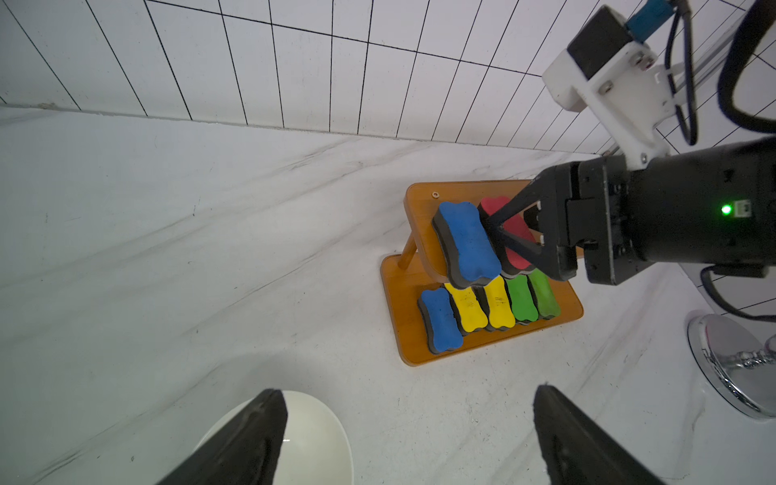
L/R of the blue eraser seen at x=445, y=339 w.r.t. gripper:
Right
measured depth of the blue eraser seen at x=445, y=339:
12 inches
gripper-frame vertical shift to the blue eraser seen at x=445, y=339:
Down: 6 inches
